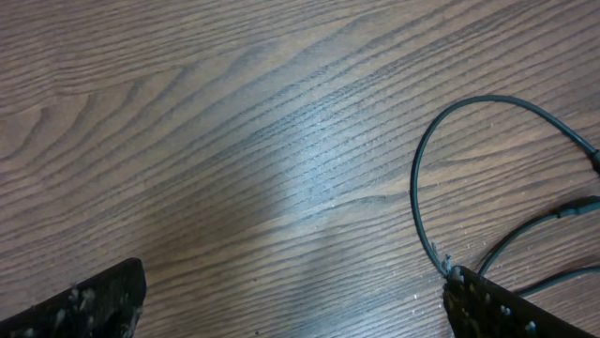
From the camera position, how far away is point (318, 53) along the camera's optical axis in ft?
0.721

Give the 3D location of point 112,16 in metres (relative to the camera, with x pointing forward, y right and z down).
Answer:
(0.209, -0.130, -0.106)

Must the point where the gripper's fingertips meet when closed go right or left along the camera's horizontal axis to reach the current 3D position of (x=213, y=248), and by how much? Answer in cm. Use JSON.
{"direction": "left", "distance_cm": 5.8}

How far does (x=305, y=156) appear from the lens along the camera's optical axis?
8.45 inches

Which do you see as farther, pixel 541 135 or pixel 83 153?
pixel 541 135

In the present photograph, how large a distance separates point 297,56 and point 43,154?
18.3 cm

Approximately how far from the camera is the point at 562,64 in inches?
9.30

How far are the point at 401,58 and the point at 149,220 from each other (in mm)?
212

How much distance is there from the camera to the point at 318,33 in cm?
22.0

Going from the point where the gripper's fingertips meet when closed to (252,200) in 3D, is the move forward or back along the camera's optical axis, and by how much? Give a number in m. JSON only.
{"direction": "forward", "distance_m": 0.115}

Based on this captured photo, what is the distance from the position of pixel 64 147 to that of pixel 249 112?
12.5 centimetres

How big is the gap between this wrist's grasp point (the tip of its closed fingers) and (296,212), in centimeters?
11.7

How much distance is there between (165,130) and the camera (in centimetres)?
20.7

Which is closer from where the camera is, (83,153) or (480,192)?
(83,153)

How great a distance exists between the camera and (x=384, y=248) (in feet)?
0.709

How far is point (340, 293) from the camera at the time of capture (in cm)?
21.2

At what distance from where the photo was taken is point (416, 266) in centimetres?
21.7

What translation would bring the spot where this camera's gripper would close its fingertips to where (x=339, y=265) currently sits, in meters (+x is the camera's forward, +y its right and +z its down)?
(0.117, 0.028, 0.033)

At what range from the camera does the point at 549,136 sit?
0.761ft

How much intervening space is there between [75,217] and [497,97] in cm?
31.1

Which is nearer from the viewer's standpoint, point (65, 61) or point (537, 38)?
point (65, 61)

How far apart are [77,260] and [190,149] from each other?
0.103 m

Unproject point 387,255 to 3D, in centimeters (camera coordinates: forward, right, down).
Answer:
(21.6, 6.1, 6.1)

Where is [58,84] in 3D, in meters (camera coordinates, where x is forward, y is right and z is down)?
(0.203, -0.163, -0.057)

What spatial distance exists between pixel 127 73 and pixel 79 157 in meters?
0.065
